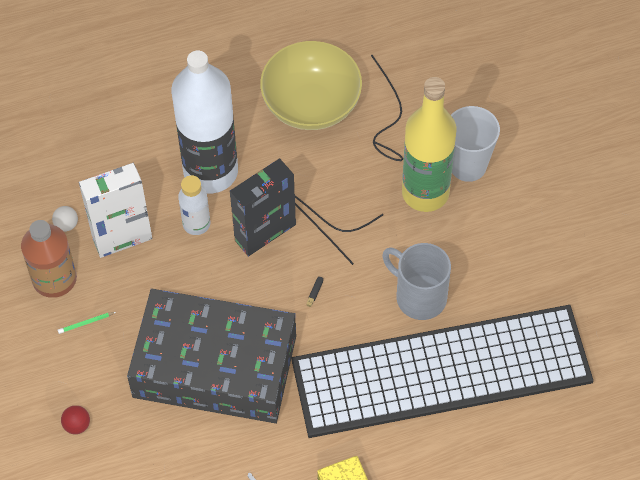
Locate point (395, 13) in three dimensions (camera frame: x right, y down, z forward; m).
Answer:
(0.127, -0.381, 3.005)

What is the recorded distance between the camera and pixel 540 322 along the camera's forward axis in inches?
106.57

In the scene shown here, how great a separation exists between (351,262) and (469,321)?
206 millimetres

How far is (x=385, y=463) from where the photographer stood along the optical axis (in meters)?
2.618

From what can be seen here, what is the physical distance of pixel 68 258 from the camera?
269.3 cm

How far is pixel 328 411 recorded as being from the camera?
8.660ft

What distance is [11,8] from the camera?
9.897 ft

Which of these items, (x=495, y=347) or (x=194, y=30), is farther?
(x=194, y=30)

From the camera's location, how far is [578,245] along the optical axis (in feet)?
9.151

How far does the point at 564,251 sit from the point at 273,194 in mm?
470

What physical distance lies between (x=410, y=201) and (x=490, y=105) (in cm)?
23.3

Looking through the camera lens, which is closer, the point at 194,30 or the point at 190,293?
the point at 190,293

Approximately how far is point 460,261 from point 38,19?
0.832 metres

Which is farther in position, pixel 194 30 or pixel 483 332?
pixel 194 30

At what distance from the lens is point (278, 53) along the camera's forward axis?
290.2 centimetres

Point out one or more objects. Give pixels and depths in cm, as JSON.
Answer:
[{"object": "box", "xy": [116, 209], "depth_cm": 268.3}, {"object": "ball", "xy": [75, 419], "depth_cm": 261.1}]

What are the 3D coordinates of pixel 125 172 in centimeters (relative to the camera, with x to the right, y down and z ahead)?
(-28.8, -10.0, 264.9)

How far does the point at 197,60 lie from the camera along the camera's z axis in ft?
8.487
